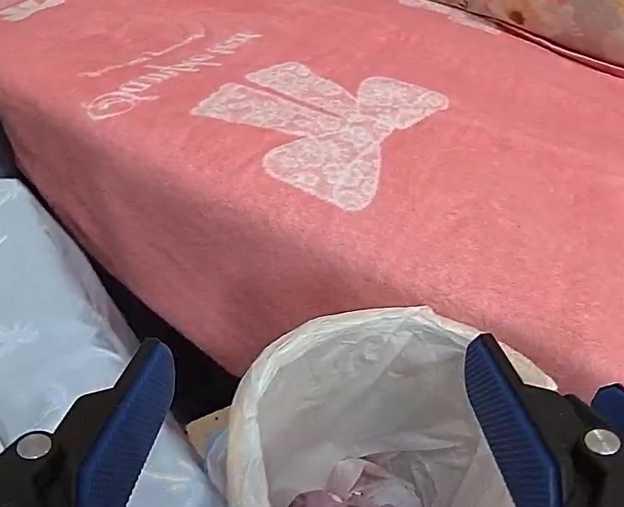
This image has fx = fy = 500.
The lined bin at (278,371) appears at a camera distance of 13 inches.
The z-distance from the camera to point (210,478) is 12 inches.
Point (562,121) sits 23 inches from the camera.
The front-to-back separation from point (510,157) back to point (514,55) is 8 inches.
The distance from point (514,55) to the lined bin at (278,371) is 26 inches.
